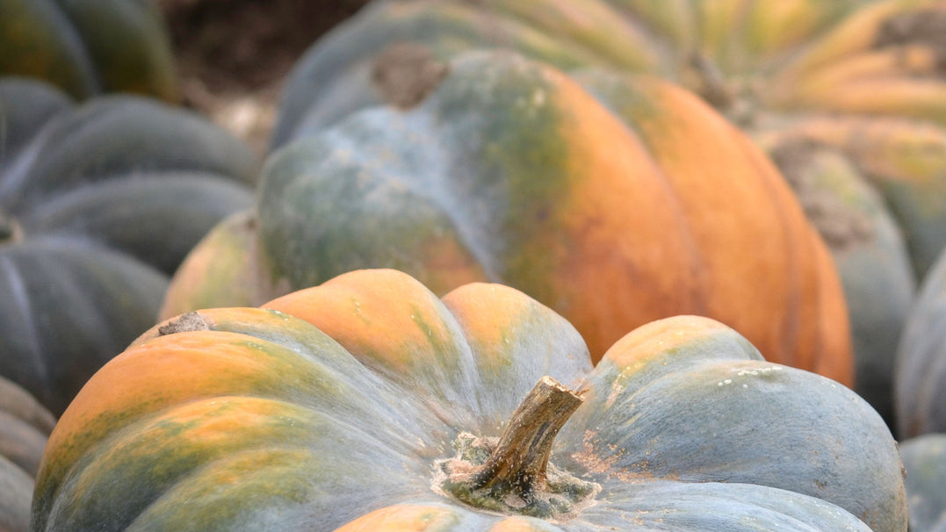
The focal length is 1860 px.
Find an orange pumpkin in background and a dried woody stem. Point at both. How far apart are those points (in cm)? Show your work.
Orange pumpkin in background: pixel (539, 207), depth: about 100.7 cm
Dried woody stem: pixel (528, 441), depth: about 73.4 cm
Offset in the image plane: about 13.4 cm
Depth offset = 100.7 - 73.4 = 27.3 cm
Straight-line distance = sqrt(offset in the image plane^2 + depth offset^2) = sqrt(13.4^2 + 27.3^2) = 30.4 cm
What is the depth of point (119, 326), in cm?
126.7
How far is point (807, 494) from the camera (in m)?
0.777
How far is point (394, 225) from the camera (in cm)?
99.4
